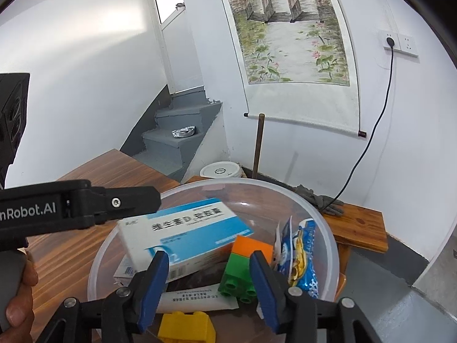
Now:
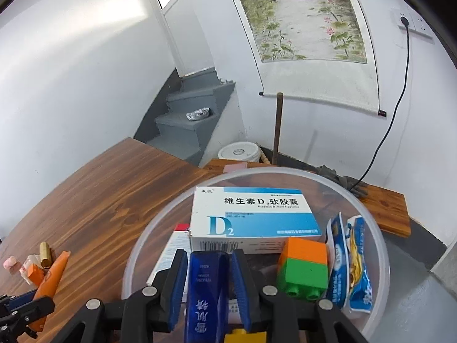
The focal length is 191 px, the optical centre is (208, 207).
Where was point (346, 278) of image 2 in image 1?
[289, 271]
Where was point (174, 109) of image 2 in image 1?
[162, 125]
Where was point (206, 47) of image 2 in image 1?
[197, 65]
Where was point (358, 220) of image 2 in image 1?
[309, 222]
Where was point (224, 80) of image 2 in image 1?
[211, 100]
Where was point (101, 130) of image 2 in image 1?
[89, 140]
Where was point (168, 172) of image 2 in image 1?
[145, 182]
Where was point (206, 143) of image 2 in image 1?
[189, 161]
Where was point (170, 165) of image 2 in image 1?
[148, 176]
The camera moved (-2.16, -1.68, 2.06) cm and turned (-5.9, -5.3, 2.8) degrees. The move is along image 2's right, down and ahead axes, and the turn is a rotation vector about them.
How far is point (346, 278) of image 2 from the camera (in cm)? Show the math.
In image 1: (289, 271)
Lens distortion: too large to triangulate
Depth ≈ 9.6 cm
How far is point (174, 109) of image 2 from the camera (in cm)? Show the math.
In image 1: (162, 125)
Lens distortion: too large to triangulate
Depth ≈ 178.0 cm
